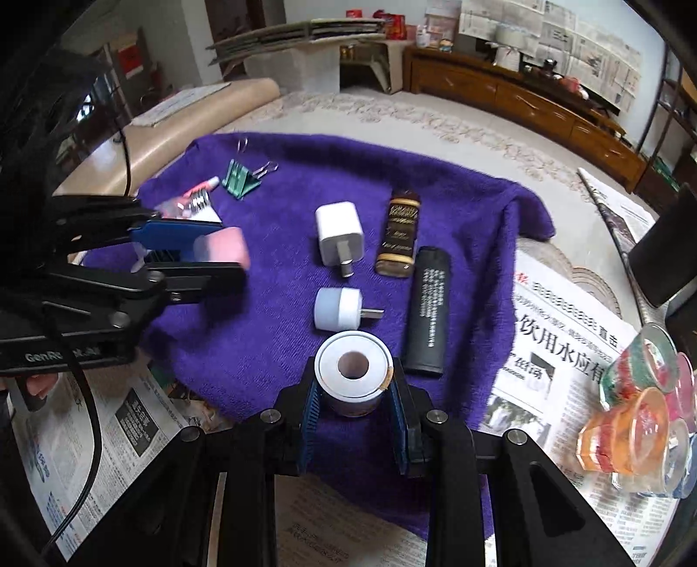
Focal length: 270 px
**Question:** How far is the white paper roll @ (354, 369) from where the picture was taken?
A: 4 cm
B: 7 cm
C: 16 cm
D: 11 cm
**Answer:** D: 11 cm

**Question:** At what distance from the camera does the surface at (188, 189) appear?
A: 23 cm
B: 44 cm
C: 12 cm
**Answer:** A: 23 cm

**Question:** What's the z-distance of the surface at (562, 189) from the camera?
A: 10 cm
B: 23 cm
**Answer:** B: 23 cm

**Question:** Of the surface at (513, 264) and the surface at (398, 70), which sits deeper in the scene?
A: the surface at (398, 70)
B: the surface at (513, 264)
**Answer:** A: the surface at (398, 70)

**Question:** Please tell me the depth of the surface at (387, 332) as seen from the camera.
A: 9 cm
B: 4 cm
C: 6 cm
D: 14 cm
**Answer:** D: 14 cm

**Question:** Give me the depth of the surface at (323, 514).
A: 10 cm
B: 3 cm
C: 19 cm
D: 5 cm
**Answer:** A: 10 cm

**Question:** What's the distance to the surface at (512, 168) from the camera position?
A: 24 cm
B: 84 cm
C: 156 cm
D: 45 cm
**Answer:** A: 24 cm

